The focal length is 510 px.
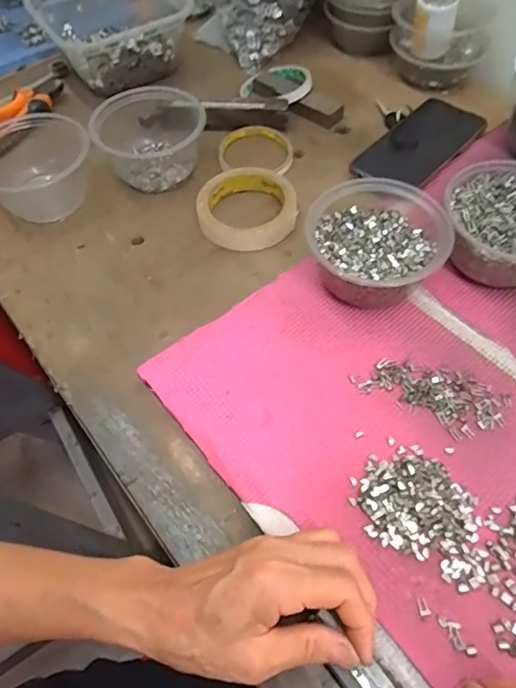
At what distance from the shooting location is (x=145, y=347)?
1.446 feet

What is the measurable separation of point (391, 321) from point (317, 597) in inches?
9.46

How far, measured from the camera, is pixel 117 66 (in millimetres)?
613

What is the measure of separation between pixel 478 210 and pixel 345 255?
12.4 cm

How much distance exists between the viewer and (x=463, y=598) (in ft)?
1.050

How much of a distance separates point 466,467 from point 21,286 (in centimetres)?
41.7

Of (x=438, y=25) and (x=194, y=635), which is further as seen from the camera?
(x=438, y=25)

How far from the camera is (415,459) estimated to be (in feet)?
1.202

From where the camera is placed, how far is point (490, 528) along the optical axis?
340 mm

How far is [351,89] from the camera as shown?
0.636 meters

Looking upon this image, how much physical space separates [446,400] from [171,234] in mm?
302

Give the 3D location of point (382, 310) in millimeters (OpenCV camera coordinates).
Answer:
(108, -29, 443)

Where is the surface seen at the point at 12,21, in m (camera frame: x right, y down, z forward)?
(-0.344, -0.453, 0.720)

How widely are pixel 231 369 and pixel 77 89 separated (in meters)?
0.471

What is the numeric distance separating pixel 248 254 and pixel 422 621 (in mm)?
337

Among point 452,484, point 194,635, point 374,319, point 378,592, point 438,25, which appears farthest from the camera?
point 438,25

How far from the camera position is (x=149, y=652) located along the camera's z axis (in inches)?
10.67

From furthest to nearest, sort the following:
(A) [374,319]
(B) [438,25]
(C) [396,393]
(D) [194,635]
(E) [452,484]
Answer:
(B) [438,25], (A) [374,319], (C) [396,393], (E) [452,484], (D) [194,635]

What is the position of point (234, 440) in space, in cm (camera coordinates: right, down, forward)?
(-1.8, 7.2, 38.4)

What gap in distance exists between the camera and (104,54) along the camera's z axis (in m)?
0.594

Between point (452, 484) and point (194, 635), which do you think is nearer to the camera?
point (194, 635)

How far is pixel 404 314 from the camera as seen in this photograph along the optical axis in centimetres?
43.8

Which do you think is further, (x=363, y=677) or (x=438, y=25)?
(x=438, y=25)
